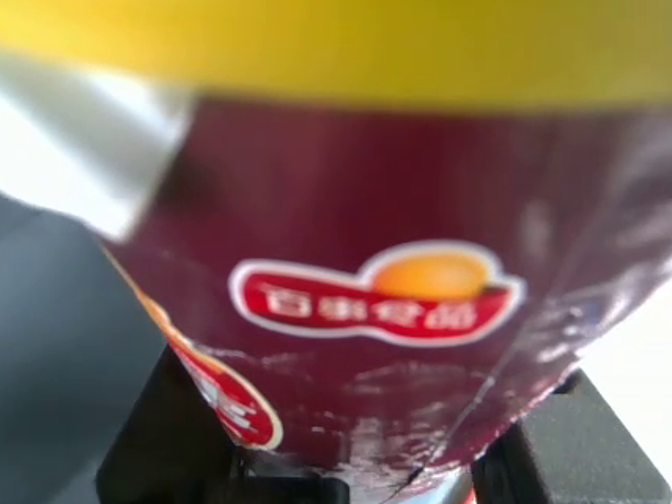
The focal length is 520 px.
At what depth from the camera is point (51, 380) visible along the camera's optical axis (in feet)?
0.80

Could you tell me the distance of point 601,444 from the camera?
73 millimetres

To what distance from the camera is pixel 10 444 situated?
221 mm

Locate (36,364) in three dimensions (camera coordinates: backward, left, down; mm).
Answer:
(-247, 150, 57)

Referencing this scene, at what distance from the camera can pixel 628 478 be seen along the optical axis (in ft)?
0.23

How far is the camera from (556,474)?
0.07 meters

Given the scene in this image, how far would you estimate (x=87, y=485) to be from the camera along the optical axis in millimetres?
216

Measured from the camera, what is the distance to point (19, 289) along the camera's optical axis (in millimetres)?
274

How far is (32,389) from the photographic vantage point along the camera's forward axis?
23.9 centimetres

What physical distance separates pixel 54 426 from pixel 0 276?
0.10m

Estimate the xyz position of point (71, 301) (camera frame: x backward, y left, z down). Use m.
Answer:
(-0.273, 0.146, 0.027)

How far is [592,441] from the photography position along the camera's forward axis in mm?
73

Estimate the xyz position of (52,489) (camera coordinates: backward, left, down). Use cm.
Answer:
(-21.3, 12.4, 10.4)
